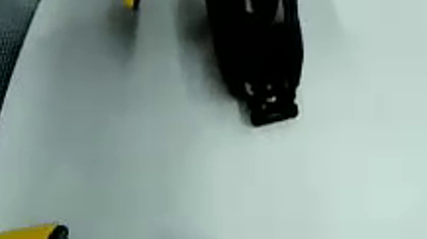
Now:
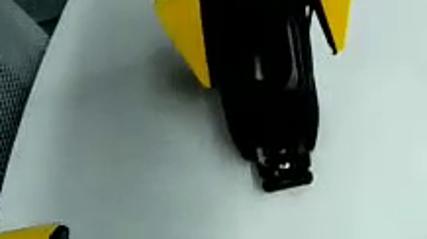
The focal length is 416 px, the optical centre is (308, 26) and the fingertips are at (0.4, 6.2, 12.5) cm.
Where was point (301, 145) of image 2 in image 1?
[287, 81]
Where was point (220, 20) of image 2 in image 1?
out of view
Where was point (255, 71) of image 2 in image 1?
[245, 3]
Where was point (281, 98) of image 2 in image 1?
[268, 31]
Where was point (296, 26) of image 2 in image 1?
out of view
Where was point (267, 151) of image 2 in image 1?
[255, 86]
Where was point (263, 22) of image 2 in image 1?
out of view
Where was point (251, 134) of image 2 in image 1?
[240, 67]
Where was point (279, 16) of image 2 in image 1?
out of view
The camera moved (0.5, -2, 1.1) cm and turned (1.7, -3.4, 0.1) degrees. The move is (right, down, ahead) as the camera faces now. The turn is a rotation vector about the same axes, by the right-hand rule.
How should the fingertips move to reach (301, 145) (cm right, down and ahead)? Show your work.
Same point in image 1: (287, 81)
Lens distortion: too large to triangulate
Depth by eye ≈ 18.7 cm
Right of the camera ≈ -0.3 cm
Down from the camera ≈ 5.5 cm
From the fingertips = (right, down, depth) - fingertips = (-0.3, 5.5, 18.7) - (0.4, 6.2, 12.5) = (-0.7, -0.7, 6.2) cm
Between the fingers? no
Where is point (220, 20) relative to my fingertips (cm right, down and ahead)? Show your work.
Same point in image 1: out of view, so can't triangulate
Depth by eye ≈ 17.3 cm
Right of the camera = (x - centre x) · depth / focal length = (220 - 308) · 17.3 / 416 = -3.7 cm
Down from the camera = (y - centre y) · depth / focal length = (20 - 26) · 17.3 / 416 = -0.2 cm
From the fingertips = (right, down, depth) - fingertips = (-3.7, -0.2, 17.3) - (0.4, 6.2, 12.5) = (-4.1, -6.4, 4.8) cm
Between the fingers? no
